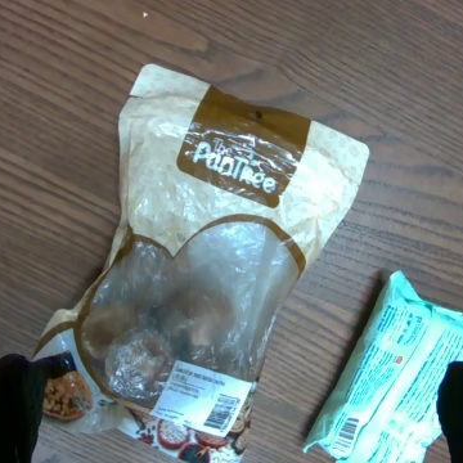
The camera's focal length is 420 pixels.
gripper approach offset of the snack bag at [242, 174]:
17 cm
in-hand camera vertical offset from the gripper axis to the teal packet:
15 cm down
sensor-to-teal packet distance:
26 cm
